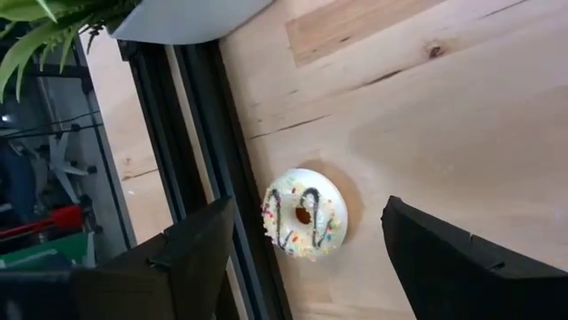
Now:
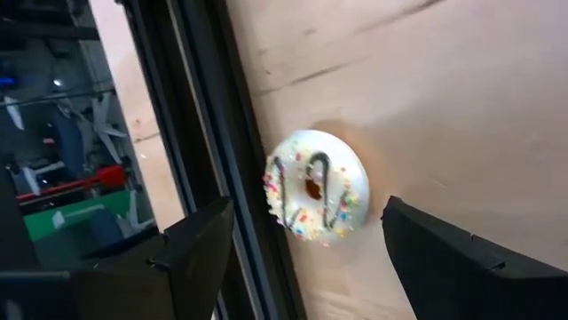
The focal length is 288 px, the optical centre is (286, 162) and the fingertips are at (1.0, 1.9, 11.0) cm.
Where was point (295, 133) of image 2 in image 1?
[289, 171]
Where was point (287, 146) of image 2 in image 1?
[284, 181]
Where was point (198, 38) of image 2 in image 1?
[202, 93]
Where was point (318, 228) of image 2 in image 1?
[308, 247]
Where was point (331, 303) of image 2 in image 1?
[317, 312]
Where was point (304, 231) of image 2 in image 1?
[296, 250]
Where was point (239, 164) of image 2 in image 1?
[236, 195]
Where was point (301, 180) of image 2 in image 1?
[293, 209]
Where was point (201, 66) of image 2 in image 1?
[203, 113]
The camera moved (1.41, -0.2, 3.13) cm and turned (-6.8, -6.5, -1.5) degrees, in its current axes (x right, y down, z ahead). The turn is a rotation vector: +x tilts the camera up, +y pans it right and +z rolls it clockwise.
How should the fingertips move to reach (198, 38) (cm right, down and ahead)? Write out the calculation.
Same point in image 1: (202, 93)
Lens distortion: small
Without the rotation = (202, 93) rotated by (6.8, 6.5, 1.5) degrees = (236, 56)
Parallax in x = 236 - 198 = 38 px
Pixels from centre = 236 - 286 = -50 px
Depth = (focal length * move right - pixels from centre * move ahead) / parallax = (288 * 1.41 - (-50) * 3.13) / 38 = (406.08 - (-156.5)) / 38 = 562.58 / 38 = 14.8 cm
Right of the camera = (x - centre x) * depth / focal length = (198 - 286) * 14.8 / 288 = -4.5 cm
Down from the camera = (y - centre y) * depth / focal length = (38 - 162) * 14.8 / 288 = -6.4 cm
Offset = (right, down, depth) - fingertips = (-4.5, -6.4, 14.8) - (1.0, 1.9, 11.0) = (-5.5, -8.3, 3.8) cm
Between the fingers? no
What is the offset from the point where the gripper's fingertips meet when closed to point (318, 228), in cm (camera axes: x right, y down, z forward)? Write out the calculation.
Same point in image 1: (308, 247)
Lens distortion: small
Without the rotation = (308, 247) rotated by (6.8, 6.5, 1.5) degrees = (338, 213)
Parallax in x = 338 - 318 = 20 px
Pixels from centre = 338 - 286 = 52 px
Depth = (focal length * move right - pixels from centre * move ahead) / parallax = (288 * 1.41 - 52 * 3.13) / 20 = (406.08 - 162.76) / 20 = 243.32 / 20 = 12.2 cm
Right of the camera = (x - centre x) * depth / focal length = (318 - 286) * 12.2 / 288 = 1.4 cm
Down from the camera = (y - centre y) * depth / focal length = (228 - 162) * 12.2 / 288 = 2.8 cm
Offset = (right, down, depth) - fingertips = (1.4, 2.8, 12.2) - (1.0, 1.9, 11.0) = (0.4, 0.9, 1.2) cm
Between the fingers? maybe
